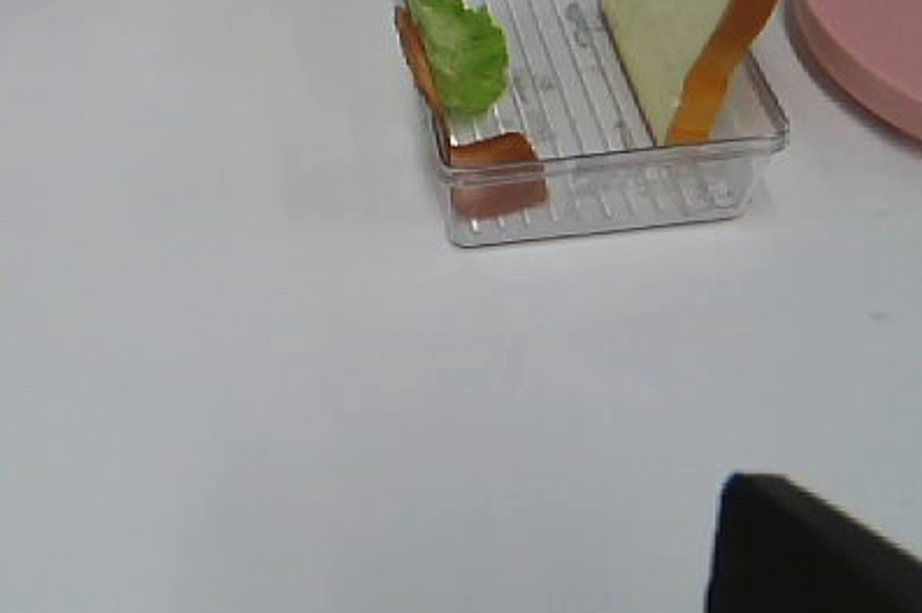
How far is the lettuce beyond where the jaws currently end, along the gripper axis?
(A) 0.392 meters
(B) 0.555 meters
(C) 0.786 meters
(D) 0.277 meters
(A) 0.392 meters
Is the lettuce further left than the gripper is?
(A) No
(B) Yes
(A) No
